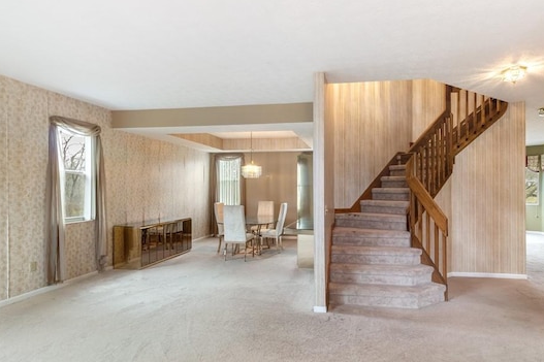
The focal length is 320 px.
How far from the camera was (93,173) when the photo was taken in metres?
5.08

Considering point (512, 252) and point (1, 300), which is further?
point (512, 252)

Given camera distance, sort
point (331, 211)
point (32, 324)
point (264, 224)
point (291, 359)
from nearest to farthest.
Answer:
1. point (291, 359)
2. point (32, 324)
3. point (331, 211)
4. point (264, 224)

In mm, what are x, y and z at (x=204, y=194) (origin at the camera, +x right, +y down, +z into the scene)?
(-1799, 378, 8940)

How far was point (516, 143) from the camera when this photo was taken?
15.0 ft

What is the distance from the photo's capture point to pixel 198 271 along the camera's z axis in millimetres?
5147

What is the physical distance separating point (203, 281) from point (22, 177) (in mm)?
2517

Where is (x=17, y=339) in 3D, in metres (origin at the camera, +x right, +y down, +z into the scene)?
(-2.20, 1.38, 2.91)

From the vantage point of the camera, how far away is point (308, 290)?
13.4 ft

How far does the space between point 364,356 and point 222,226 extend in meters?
4.70

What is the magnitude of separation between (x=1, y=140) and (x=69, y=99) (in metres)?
1.16

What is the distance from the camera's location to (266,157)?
9.21 m

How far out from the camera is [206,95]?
4.59 meters

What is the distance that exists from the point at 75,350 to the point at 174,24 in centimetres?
270

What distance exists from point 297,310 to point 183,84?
2.99 m

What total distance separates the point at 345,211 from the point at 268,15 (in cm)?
362

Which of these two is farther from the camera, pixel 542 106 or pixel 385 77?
pixel 542 106

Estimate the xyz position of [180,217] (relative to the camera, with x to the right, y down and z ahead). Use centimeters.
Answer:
(-211, 85, 766)

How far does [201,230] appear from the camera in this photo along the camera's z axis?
867 centimetres

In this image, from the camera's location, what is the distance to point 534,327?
279cm

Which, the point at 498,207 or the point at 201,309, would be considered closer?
the point at 201,309

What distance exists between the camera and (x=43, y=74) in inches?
150

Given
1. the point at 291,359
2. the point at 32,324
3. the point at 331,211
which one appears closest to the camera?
the point at 291,359
